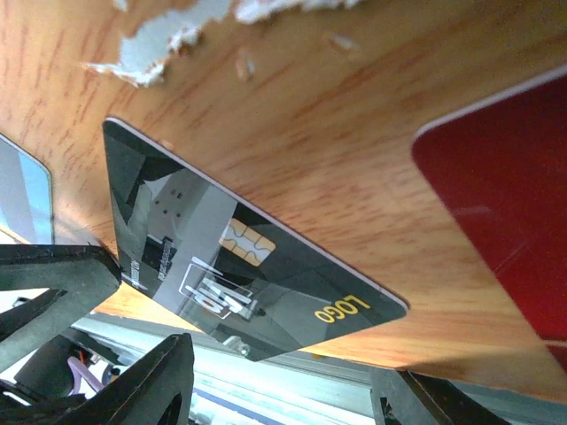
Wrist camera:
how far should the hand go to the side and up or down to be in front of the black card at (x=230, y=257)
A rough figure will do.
left 9 millimeters and up 37 millimeters
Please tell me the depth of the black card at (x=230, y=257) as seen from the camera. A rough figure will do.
63 millimeters
